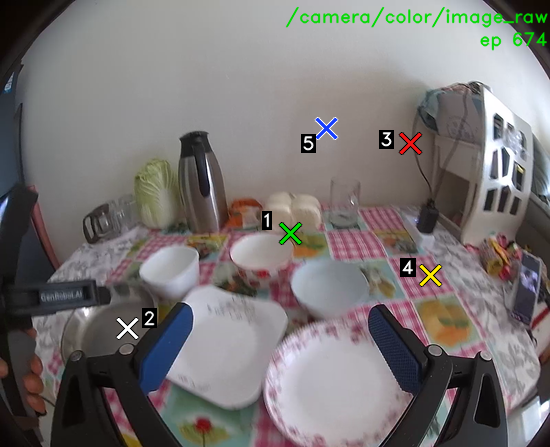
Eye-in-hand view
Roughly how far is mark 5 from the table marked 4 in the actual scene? 20.2 inches
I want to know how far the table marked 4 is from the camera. 14.0 inches
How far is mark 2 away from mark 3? 36.8 inches
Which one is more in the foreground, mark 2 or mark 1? mark 2
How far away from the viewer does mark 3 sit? 22.8 inches
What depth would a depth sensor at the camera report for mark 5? 23.0 inches
